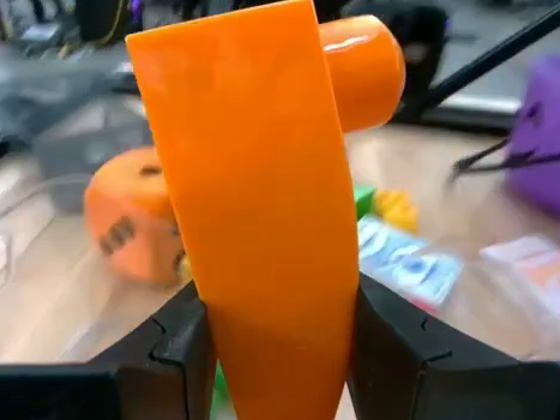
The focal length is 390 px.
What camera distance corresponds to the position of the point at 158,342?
2.49 inches

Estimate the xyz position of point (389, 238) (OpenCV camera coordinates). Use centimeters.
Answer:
(9.3, 2.5, 34.6)

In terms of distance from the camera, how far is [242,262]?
3.30 inches

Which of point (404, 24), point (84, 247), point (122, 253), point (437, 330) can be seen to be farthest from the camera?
point (84, 247)

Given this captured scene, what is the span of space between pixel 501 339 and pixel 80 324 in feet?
0.97

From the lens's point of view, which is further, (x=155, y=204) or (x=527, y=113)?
(x=527, y=113)

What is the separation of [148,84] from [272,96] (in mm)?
25

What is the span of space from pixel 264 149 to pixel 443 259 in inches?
11.42

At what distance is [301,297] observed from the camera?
8.7 centimetres

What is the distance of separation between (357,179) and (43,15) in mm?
4949

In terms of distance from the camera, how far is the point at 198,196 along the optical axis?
8.1 cm

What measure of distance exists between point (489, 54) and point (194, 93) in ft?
2.00

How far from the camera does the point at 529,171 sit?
0.43 metres

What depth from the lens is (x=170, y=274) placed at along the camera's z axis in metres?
0.29

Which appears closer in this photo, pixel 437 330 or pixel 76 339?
pixel 437 330

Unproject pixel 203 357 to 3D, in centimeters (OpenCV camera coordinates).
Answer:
(-1.5, 2.9, 7.5)

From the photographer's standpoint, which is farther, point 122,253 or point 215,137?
point 122,253

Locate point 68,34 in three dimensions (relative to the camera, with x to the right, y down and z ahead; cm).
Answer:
(-219.4, -183.1, 384.6)

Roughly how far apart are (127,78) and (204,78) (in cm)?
64.8

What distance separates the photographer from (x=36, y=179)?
403 mm

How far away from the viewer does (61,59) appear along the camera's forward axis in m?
3.37

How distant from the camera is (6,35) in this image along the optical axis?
359.6 cm

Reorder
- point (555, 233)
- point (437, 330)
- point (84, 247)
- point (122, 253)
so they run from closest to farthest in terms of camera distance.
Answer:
point (437, 330)
point (122, 253)
point (84, 247)
point (555, 233)
